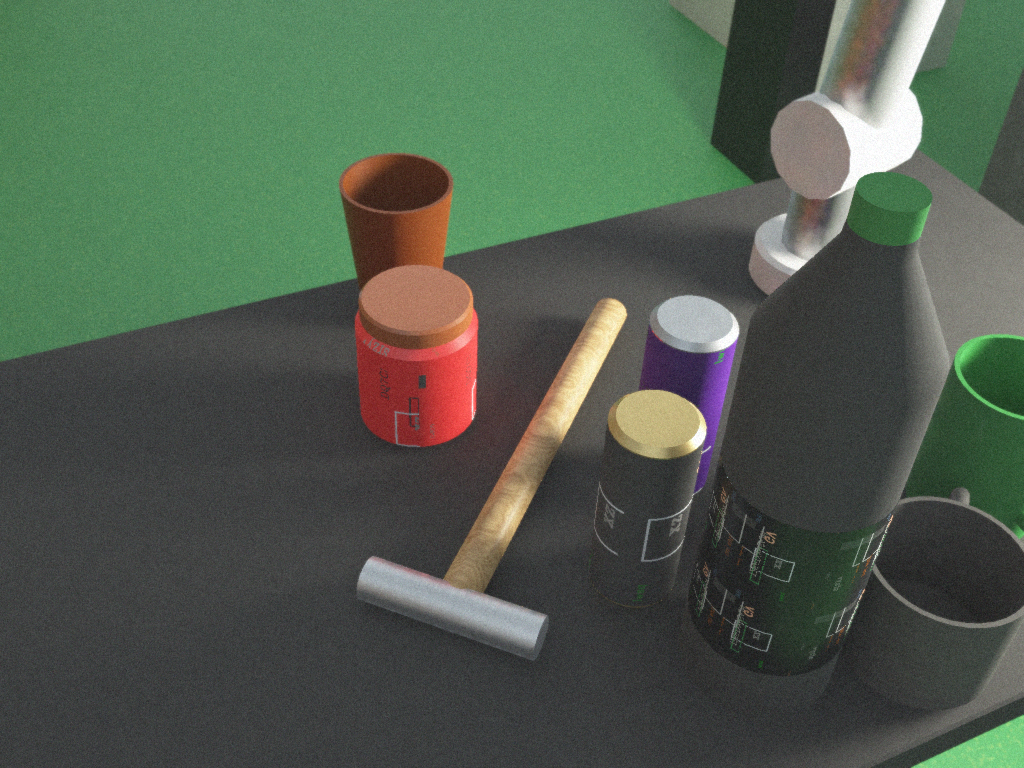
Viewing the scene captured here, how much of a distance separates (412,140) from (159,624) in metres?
1.875

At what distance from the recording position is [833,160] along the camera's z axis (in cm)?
82.0

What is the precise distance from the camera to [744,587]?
0.571 metres

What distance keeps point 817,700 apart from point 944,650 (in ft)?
0.254

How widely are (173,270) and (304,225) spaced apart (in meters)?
0.263

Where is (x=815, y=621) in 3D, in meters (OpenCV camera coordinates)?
(0.152, 0.119, 0.574)

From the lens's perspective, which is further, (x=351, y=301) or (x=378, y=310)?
(x=351, y=301)

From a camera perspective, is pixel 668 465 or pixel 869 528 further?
pixel 668 465

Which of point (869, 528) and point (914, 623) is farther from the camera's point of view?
point (914, 623)

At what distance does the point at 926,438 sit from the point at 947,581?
3.70 inches

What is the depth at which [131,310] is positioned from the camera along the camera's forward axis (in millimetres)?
1957

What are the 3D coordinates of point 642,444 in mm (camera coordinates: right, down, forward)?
(68, 32, 597)

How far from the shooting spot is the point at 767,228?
931mm

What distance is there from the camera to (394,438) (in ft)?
2.518

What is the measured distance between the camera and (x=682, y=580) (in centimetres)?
70.1

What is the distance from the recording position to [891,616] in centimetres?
61.0

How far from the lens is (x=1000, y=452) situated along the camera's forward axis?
677mm
